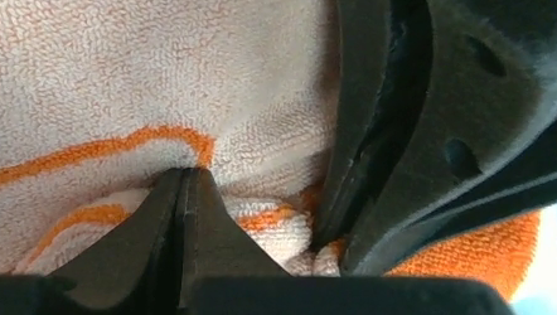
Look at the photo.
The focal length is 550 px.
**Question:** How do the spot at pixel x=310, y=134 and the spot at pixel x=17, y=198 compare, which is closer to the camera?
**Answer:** spot at pixel x=17, y=198

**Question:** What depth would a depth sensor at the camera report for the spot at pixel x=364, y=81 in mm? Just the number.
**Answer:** 124

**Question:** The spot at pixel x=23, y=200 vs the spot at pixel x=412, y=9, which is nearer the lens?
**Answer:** spot at pixel x=412, y=9

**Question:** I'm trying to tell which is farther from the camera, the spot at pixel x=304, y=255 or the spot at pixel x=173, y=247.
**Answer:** spot at pixel x=304, y=255

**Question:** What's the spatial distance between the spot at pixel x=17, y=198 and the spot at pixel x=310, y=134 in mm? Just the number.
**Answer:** 80

